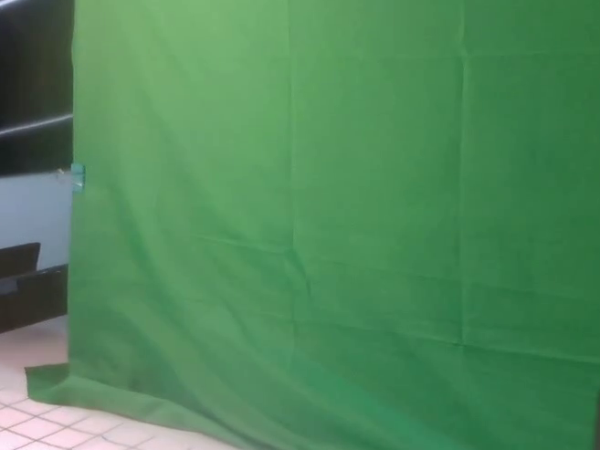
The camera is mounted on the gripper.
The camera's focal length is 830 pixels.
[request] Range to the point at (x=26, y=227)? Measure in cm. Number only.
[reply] 217
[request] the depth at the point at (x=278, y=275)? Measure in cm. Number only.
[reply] 85
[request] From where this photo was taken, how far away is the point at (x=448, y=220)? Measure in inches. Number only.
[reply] 29
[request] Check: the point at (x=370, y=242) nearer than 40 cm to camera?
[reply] no
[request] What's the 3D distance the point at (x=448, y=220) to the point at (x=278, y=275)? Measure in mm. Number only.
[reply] 204
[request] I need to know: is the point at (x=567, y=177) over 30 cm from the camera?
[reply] yes
